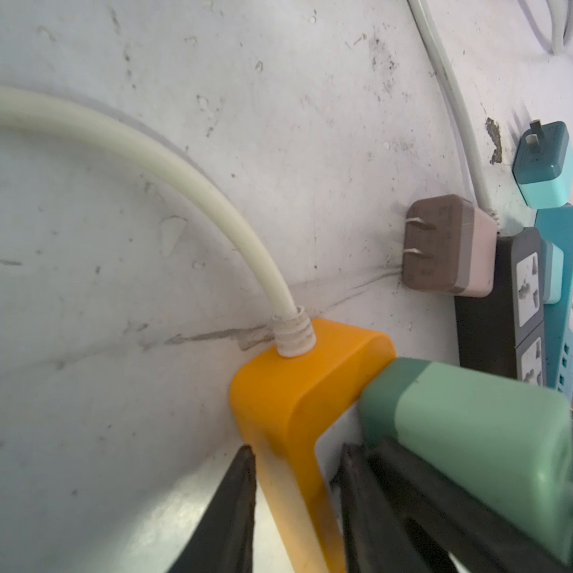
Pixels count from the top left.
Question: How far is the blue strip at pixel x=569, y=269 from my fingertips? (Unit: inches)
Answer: approx. 10.3 inches

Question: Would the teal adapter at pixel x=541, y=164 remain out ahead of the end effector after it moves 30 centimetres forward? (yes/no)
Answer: no

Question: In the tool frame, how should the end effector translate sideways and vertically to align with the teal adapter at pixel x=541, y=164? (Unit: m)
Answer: right by 0.173 metres / up by 0.055 metres

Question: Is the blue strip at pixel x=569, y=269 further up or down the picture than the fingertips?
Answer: up

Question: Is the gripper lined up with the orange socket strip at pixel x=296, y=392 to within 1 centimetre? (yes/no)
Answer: no

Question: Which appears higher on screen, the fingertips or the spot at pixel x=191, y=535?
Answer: the fingertips

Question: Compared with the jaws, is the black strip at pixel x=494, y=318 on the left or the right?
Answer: right

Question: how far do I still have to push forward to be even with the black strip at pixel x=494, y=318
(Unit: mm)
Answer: approx. 88 millimetres

